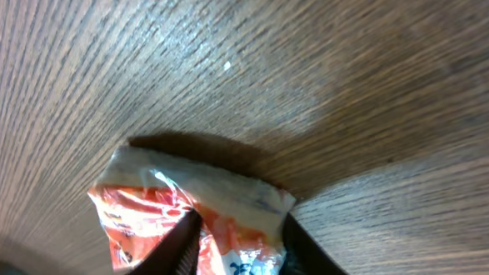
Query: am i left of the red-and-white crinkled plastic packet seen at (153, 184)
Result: No.
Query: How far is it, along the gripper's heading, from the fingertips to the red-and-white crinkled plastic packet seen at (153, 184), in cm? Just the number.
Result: 0.6
